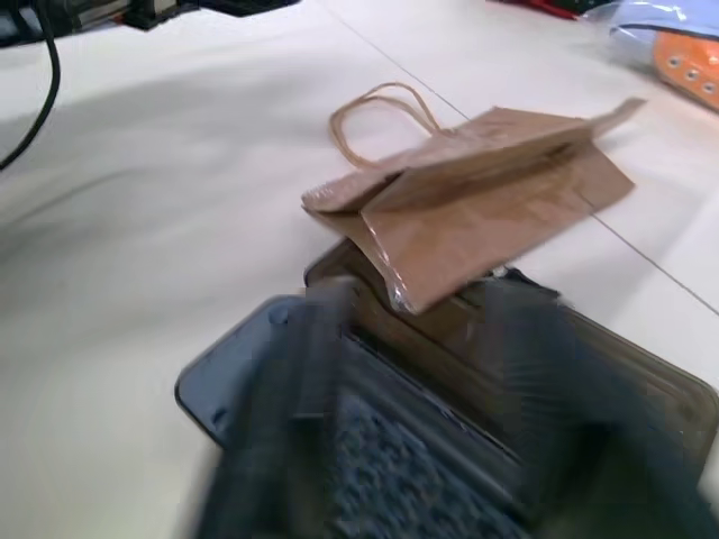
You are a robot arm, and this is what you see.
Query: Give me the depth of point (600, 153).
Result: 322 millimeters
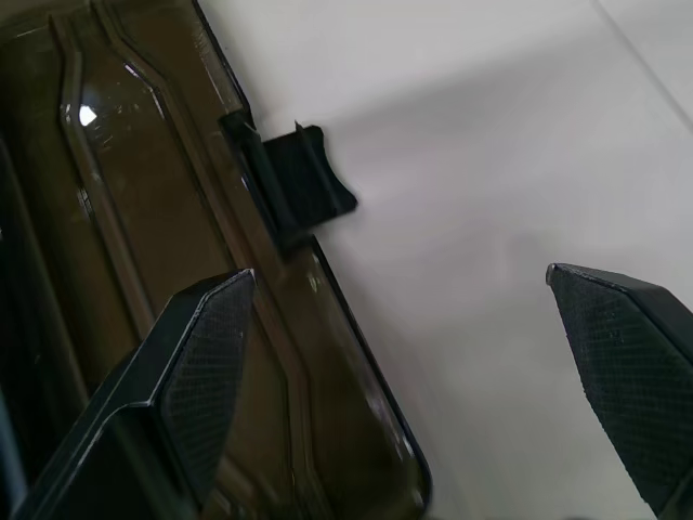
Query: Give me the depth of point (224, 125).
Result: 137 millimeters
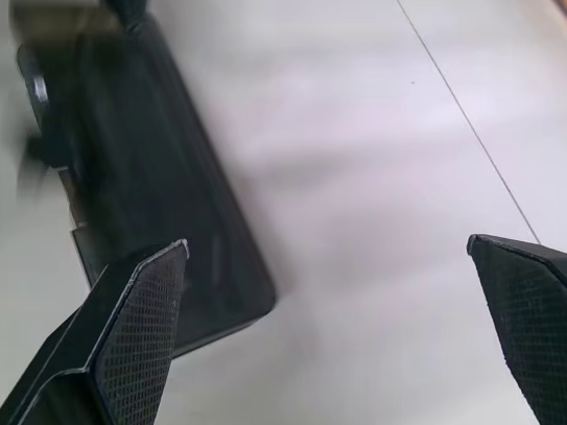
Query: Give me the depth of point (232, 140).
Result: 257 millimeters
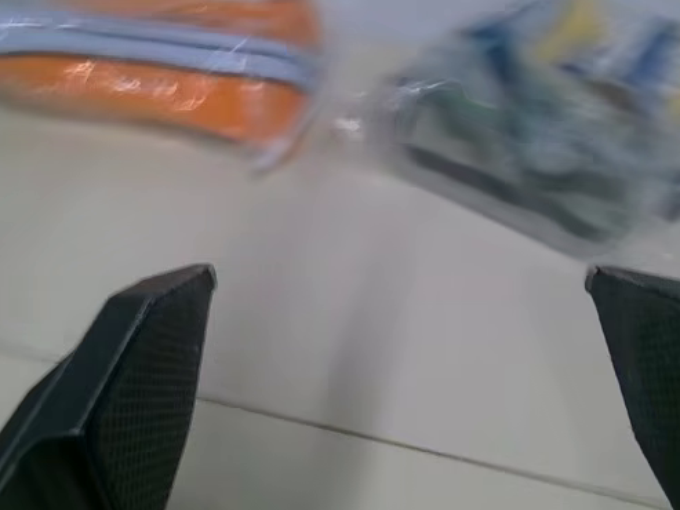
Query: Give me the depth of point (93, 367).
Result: 63 millimeters
